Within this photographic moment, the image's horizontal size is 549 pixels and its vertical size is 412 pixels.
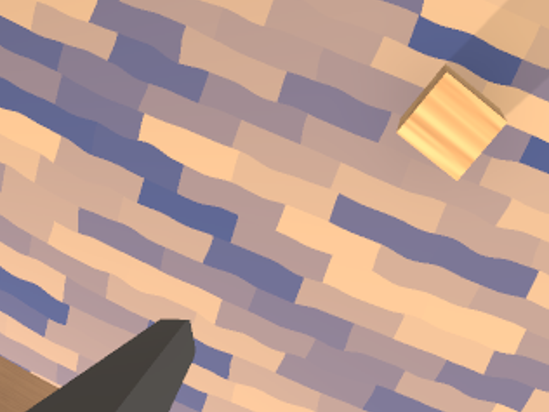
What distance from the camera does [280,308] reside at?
385 millimetres

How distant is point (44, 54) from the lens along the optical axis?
0.372 metres

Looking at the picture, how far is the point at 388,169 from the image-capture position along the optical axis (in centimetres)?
34.5

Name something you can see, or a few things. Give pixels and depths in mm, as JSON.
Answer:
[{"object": "cube", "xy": [450, 122], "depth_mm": 294}]

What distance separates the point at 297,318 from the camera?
0.385 m
